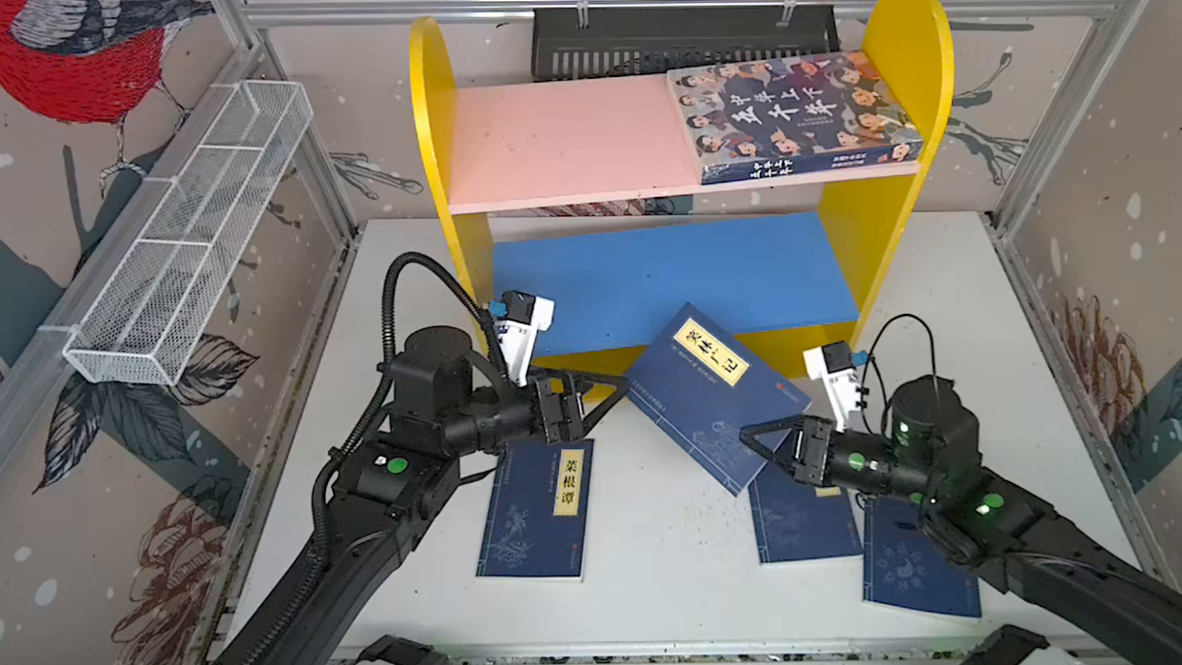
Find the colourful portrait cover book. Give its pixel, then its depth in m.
(807, 114), 0.734 m
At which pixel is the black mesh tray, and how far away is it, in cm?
(612, 43), 96.2 cm
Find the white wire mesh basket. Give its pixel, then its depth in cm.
(149, 315), 71.5 cm
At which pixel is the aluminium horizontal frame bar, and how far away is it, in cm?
(701, 6), 95.8 cm
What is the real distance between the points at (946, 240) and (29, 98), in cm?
125.1
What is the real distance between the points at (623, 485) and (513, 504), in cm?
14.3
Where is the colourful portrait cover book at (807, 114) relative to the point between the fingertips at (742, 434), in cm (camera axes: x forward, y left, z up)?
-1.0, -6.8, 34.2
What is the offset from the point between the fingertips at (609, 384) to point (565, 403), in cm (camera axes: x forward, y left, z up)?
-9.3, 3.6, -0.4
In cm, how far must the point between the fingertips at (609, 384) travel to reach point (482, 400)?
14.5
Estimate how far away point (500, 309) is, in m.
0.677
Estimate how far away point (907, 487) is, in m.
0.643
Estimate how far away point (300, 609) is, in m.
0.462
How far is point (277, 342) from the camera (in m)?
1.118
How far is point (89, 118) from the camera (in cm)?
72.1
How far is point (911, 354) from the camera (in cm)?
106.6
